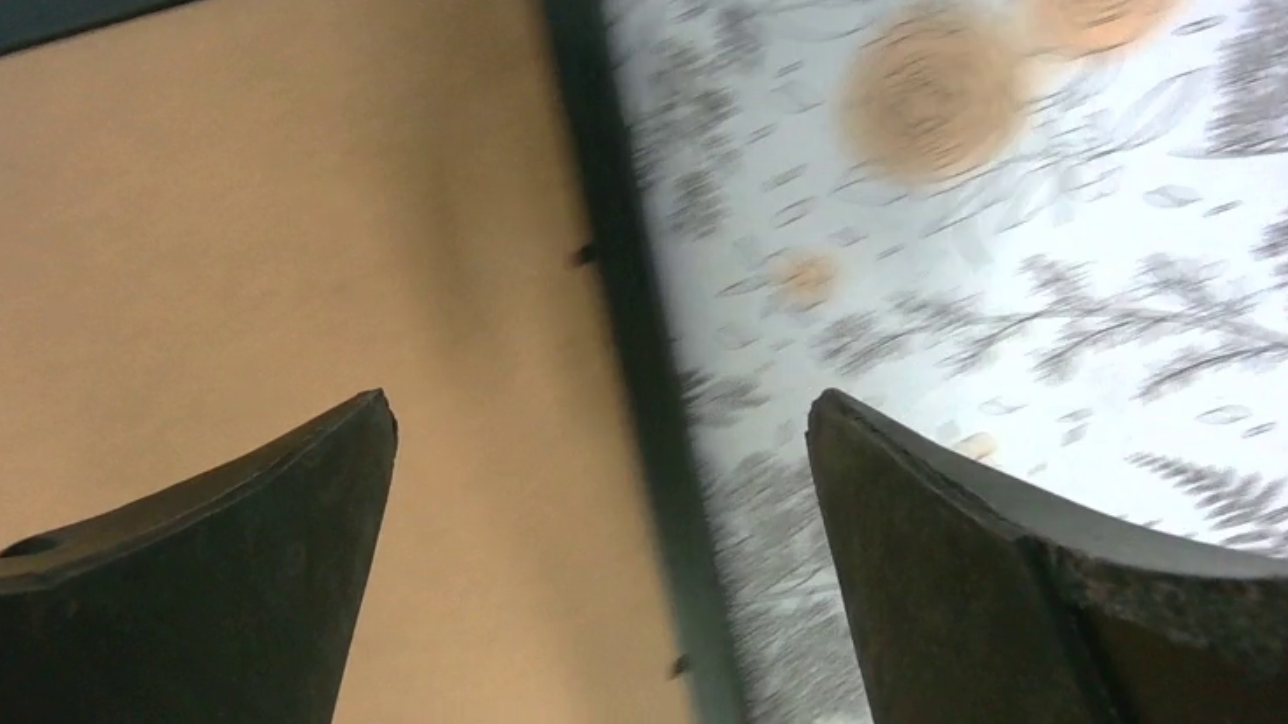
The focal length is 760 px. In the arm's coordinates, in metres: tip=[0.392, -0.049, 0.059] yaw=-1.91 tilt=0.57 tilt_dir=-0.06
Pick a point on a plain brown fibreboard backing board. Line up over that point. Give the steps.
Plain brown fibreboard backing board: pixel (221, 216)
Spot straight below the gripper: (641, 309)
Gap right in the picture ≈ -0.123 m
Gap up in the picture ≈ 0.022 m
Picture right, in the arm's axes = (cos(yaw), sin(yaw)) = (cos(-1.91), sin(-1.91)) = (-0.333, -0.943)
Picture up, in the arm's axes = (-sin(yaw), cos(yaw)) = (0.943, -0.333)
Move = gap right × picture right + gap up × picture up = -0.123 × (-0.333, -0.943) + 0.022 × (0.943, -0.333) = (0.062, 0.109) m
Goal = tip + move = (0.392, -0.049) + (0.062, 0.109) = (0.454, 0.060) m
Length of the move = √(0.062² + 0.109²) = 0.125 m
Lined up before the move (within 0.02 m)? 0.125 ≥ 0.02, so no
